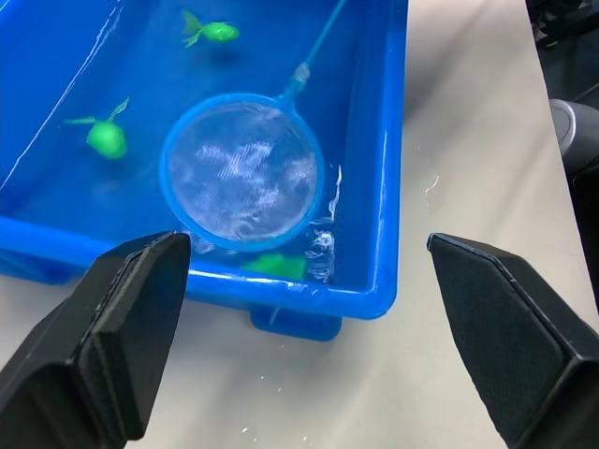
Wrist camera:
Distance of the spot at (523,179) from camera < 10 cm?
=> No
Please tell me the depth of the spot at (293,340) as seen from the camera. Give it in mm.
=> Approx. 183 mm
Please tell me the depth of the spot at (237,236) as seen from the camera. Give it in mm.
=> Approx. 168 mm
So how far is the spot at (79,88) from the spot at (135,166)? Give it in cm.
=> Approx. 6.1 cm
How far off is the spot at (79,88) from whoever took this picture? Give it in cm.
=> Approx. 20.1 cm
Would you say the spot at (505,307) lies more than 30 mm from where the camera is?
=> Yes
